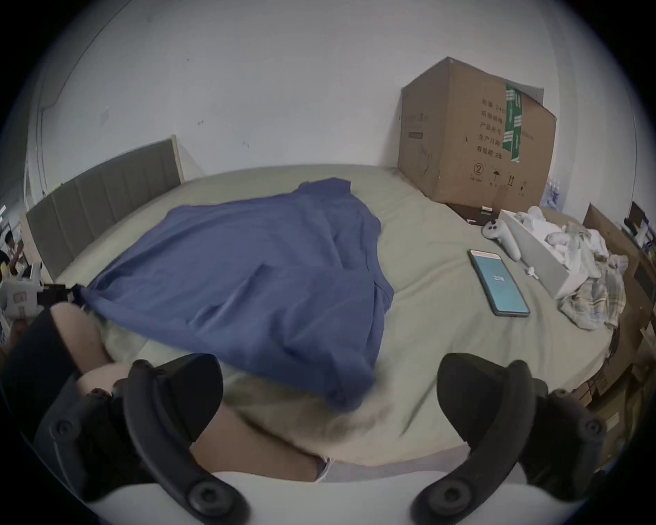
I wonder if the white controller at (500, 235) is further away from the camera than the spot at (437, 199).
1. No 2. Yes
1
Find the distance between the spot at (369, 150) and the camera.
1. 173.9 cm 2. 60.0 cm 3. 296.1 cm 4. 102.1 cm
4
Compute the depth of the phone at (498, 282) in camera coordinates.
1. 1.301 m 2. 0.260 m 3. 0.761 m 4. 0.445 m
2
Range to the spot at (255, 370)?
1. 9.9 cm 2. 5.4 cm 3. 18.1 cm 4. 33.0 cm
3
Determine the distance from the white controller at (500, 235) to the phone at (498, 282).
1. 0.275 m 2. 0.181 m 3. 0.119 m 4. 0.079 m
2
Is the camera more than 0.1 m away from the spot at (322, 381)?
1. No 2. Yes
2
